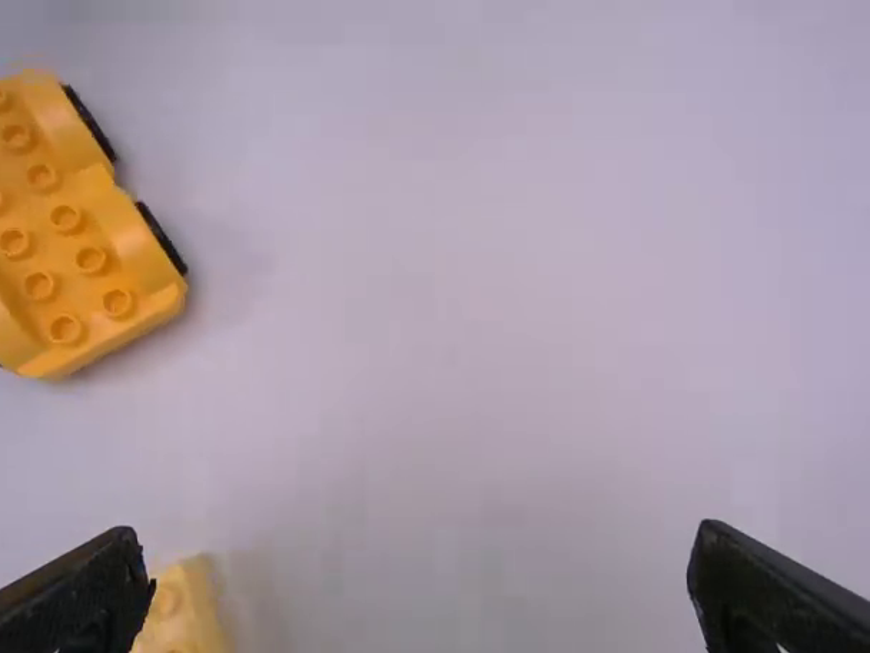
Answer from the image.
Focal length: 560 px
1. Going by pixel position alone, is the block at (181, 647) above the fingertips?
No.
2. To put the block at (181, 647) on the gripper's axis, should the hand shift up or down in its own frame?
Move down.
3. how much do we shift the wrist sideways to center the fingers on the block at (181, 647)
Around 2.5 in to the left.
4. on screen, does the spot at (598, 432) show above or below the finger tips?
In the picture, the spot at (598, 432) is above the finger tips.
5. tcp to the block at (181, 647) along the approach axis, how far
Something like 1.1 in.
